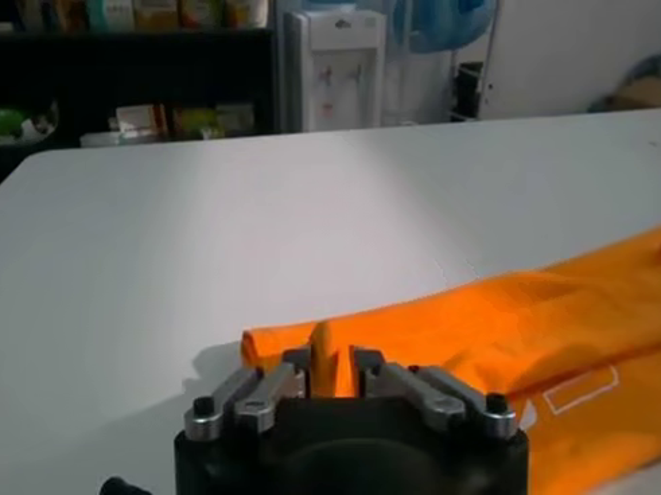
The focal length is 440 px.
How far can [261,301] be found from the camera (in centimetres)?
33.3

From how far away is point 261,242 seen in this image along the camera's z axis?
0.405 m

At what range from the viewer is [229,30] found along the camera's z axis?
148.3 cm

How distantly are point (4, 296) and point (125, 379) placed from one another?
15.2cm

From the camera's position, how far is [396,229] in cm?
42.8

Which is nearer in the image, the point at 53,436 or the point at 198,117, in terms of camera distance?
the point at 53,436

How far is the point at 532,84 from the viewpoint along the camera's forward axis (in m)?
2.147

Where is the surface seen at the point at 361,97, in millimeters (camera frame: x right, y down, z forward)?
(110, -543, 1611)

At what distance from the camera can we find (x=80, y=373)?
0.271 m

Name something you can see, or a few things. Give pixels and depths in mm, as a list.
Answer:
- T-shirt (580, 324): 292 mm

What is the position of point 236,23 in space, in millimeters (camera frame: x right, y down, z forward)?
(-329, -778, 1525)

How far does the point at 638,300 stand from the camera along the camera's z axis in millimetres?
307

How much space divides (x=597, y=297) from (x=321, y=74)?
137.2 centimetres

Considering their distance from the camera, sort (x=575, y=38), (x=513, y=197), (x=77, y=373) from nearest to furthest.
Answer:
(x=77, y=373) → (x=513, y=197) → (x=575, y=38)

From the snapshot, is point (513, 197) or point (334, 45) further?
point (334, 45)

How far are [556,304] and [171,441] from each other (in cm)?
25.5

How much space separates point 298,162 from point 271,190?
89 mm

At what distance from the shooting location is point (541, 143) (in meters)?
0.636
